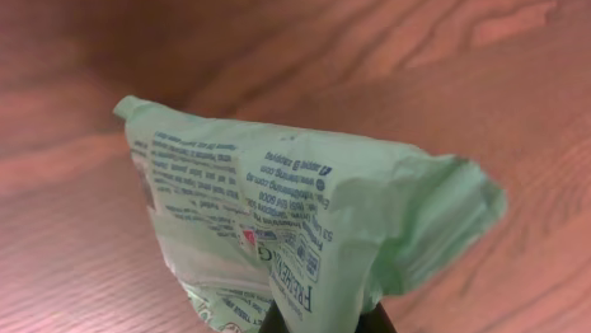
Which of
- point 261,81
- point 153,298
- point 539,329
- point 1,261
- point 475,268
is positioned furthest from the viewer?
point 539,329

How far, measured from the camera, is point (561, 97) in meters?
0.373

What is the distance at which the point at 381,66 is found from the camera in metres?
0.281

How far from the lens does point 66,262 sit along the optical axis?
199 mm

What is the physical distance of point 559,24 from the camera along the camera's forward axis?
0.374 m

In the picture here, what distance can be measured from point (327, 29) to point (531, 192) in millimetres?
236

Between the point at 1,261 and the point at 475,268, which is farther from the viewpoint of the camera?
the point at 475,268

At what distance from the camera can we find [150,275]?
8.49 inches

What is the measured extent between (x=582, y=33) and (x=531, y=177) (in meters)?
0.161

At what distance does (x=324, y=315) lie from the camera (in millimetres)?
76

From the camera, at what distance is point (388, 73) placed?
0.284m

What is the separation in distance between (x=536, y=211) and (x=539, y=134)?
2.74 inches

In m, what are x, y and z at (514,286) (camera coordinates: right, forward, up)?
(0.188, 0.344, -0.104)

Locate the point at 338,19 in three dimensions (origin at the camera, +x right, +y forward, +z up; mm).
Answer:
(28, 266, 95)

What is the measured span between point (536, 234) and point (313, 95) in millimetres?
251

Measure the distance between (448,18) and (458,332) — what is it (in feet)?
0.798

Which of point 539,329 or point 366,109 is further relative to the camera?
point 539,329

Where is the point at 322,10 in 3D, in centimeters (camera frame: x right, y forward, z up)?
(1.7, 26.1, 9.8)

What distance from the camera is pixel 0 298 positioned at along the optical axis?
0.617ft

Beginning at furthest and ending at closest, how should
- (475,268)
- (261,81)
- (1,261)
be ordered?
(475,268)
(261,81)
(1,261)

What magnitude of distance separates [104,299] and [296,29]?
0.600 ft

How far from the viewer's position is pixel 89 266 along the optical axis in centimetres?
20.3

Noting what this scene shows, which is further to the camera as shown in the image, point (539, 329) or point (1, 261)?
point (539, 329)
